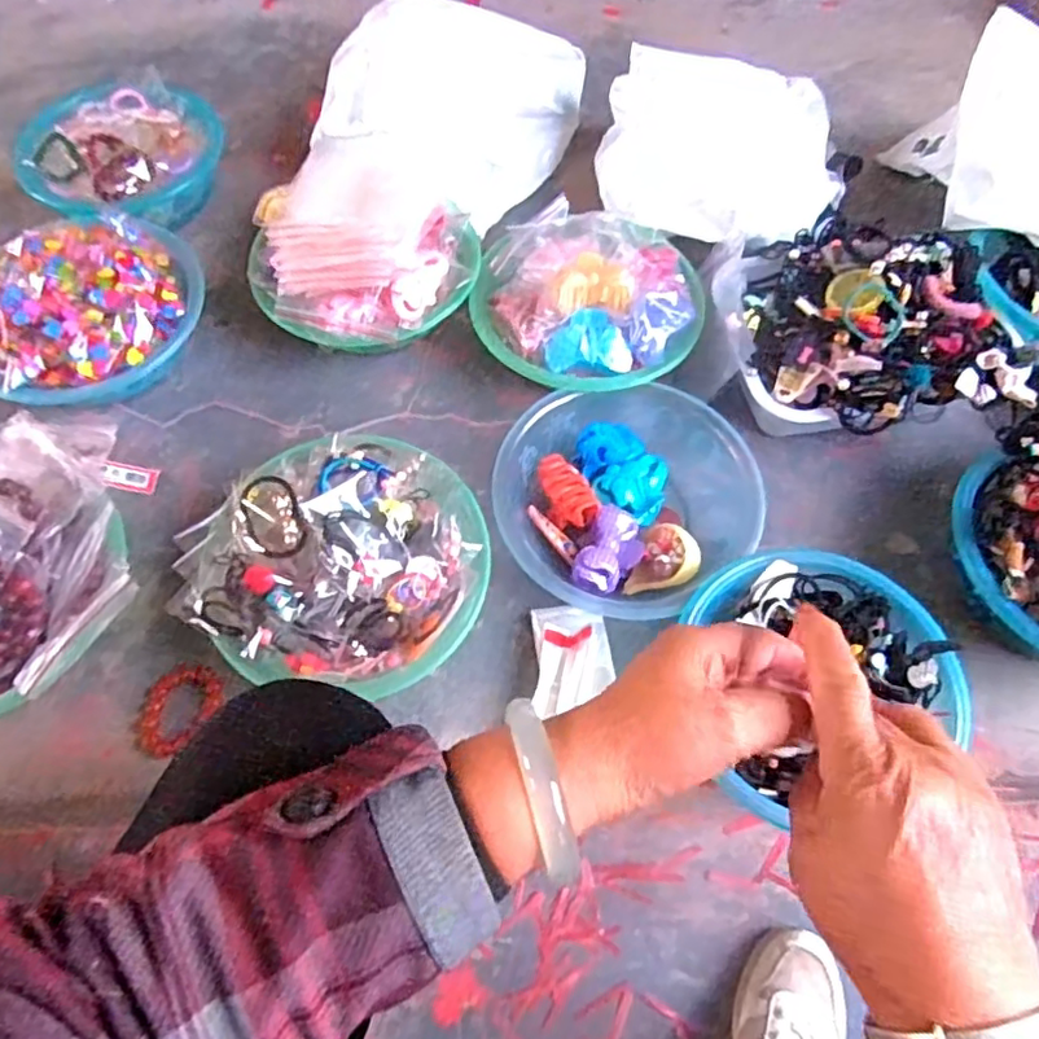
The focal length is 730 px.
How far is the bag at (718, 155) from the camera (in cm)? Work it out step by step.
Endpoints: (597, 186), (843, 186)
True size: about 28.7 cm
Size in pixels = 843 - 597 = 246 px
Distance from the camera = focal length * true size / size in pixels = 730 * 28.7 / 246 = 85.2 cm
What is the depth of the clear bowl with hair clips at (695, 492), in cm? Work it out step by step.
Endpoints: (490, 501), (766, 501)
True size: about 26.0 cm
Size in pixels = 766 - 490 = 276 px
Distance from the camera = focal length * true size / size in pixels = 730 * 26.0 / 276 = 68.8 cm
